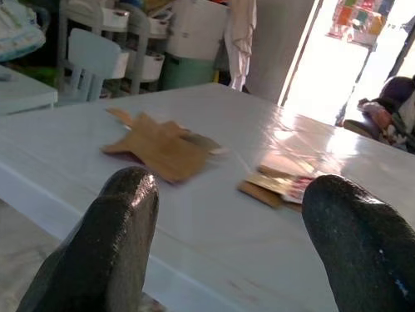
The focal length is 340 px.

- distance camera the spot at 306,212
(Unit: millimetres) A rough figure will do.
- 102 mm
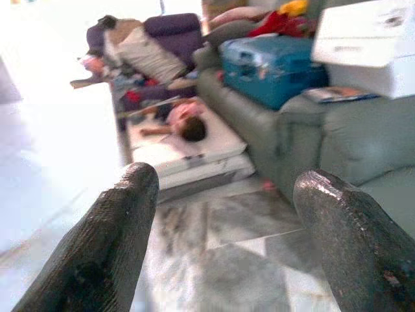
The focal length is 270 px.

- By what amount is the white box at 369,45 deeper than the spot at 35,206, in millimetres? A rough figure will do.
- 536 mm
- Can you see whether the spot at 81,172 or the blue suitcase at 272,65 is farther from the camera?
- the blue suitcase at 272,65
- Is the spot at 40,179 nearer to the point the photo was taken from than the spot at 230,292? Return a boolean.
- true
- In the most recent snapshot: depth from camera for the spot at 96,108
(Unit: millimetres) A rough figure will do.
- 607 mm
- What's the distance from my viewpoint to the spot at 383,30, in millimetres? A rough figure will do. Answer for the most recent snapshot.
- 797 mm
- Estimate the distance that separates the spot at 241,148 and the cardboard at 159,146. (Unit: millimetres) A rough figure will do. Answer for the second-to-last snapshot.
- 177 mm
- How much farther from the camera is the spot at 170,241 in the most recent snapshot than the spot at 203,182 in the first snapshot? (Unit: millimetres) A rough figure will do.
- 767 mm
